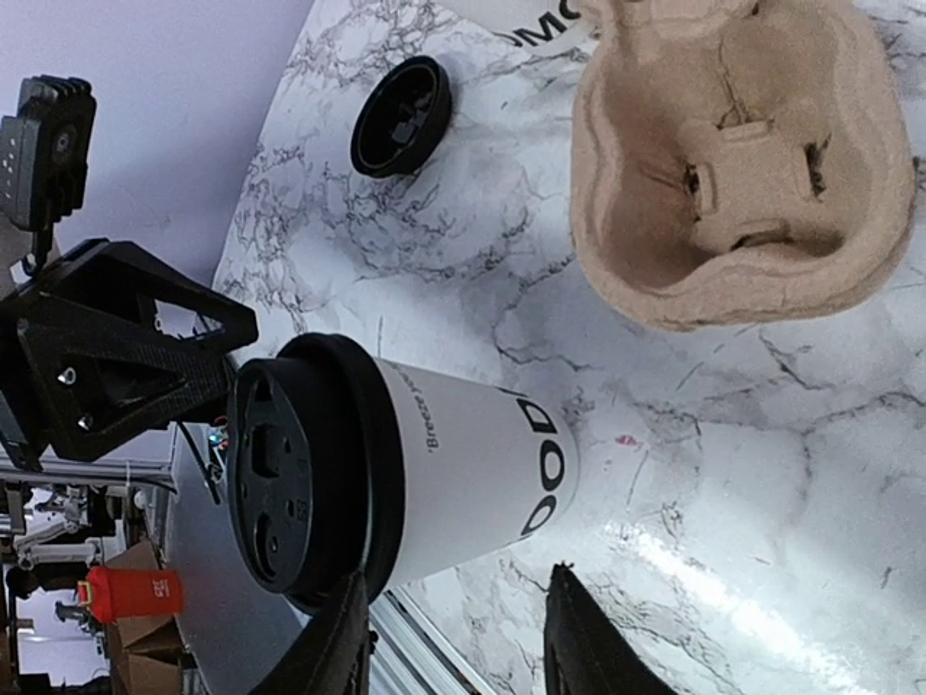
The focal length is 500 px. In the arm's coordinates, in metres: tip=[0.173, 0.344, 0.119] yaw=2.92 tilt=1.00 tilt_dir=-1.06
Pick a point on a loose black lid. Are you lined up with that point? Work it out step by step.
Loose black lid: pixel (401, 116)
Going straight down, the gripper lands at: (665, 524)
Error right in the picture: about -0.152 m
Error up in the picture: about 0.257 m
Picture right, in the arm's axes = (cos(yaw), sin(yaw)) = (cos(2.92), sin(2.92)) = (-0.976, 0.220)
Picture up, in the arm's axes = (-sin(yaw), cos(yaw)) = (-0.220, -0.976)
Move = error right * picture right + error up * picture up = -0.152 * (-0.976, 0.220) + 0.257 * (-0.220, -0.976) = (0.092, -0.284) m
Goal = tip + move = (0.173, 0.344) + (0.092, -0.284) = (0.265, 0.060) m
Length of the move = sqrt(0.092^2 + (-0.284)^2) = 0.299 m
Lined up (within 0.02 m)? 0.299 >= 0.02, so no
